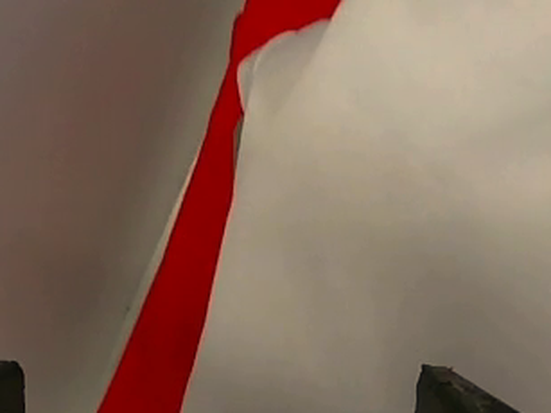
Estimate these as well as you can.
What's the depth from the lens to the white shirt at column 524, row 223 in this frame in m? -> About 0.194 m from the camera.
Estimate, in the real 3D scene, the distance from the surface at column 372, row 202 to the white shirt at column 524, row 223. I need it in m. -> Roughly 0.043 m in a straight line.
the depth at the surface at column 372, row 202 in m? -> Its depth is about 0.212 m.
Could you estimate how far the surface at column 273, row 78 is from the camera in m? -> About 0.240 m from the camera.
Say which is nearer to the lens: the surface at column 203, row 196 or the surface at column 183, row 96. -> The surface at column 203, row 196.
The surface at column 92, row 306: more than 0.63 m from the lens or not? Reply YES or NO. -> NO
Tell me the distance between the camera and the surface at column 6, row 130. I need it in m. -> That's 0.222 m.
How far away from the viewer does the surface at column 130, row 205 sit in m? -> It's roughly 0.299 m from the lens.
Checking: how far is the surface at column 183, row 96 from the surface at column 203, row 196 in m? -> About 0.061 m apart.
